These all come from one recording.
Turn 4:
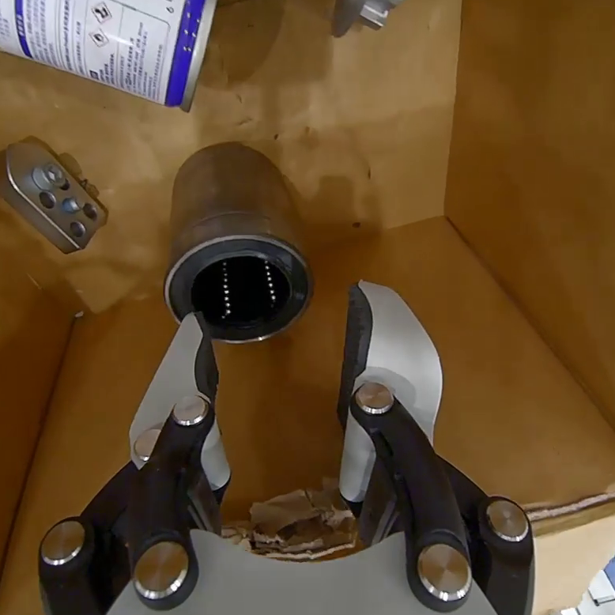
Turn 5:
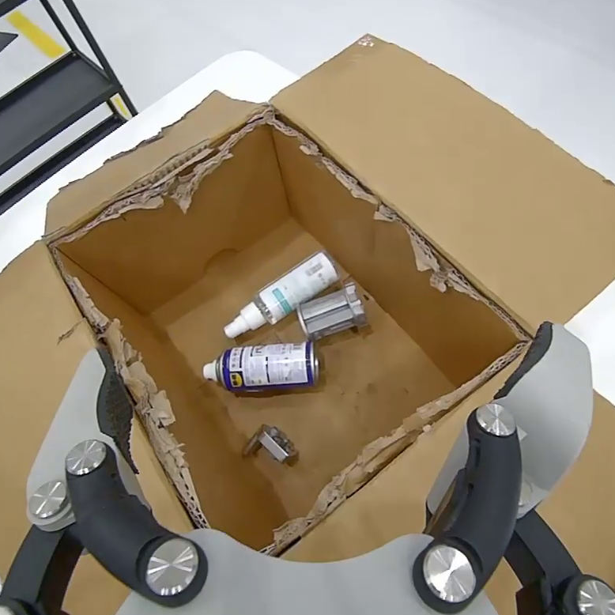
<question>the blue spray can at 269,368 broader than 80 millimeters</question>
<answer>no</answer>
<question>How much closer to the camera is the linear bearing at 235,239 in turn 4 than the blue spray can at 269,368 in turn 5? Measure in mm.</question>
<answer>242</answer>
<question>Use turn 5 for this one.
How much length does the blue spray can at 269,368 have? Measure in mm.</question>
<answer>118</answer>
